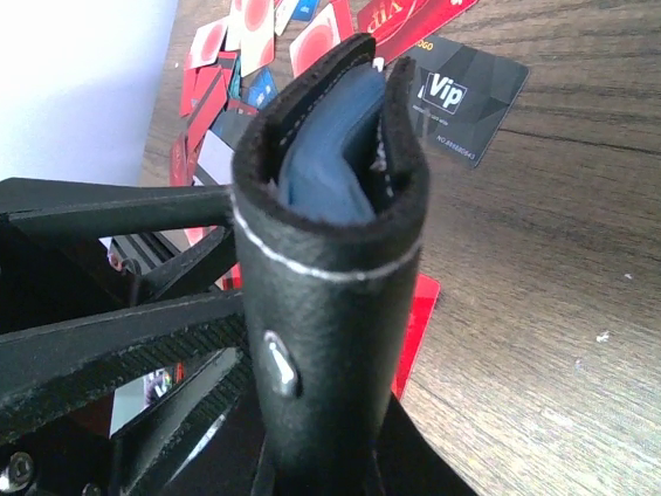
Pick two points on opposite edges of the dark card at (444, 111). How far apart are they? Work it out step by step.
Actual size ≈ 5.5 cm
Edge pixels: (429, 145), (474, 49)
Size in the image = √((474 − 429)² + (145 − 49)²) = 106 px
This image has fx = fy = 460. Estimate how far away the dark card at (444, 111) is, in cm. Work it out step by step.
Depth = focal length × actual size / size in the image = 460 × 5.5 / 106 = 23.9 cm
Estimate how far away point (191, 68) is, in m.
0.53
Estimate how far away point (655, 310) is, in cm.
16.4
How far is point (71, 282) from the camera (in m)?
0.14
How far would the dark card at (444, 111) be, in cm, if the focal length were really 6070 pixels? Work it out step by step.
Depth = focal length × actual size / size in the image = 6070 × 5.5 / 106 = 315.0 cm
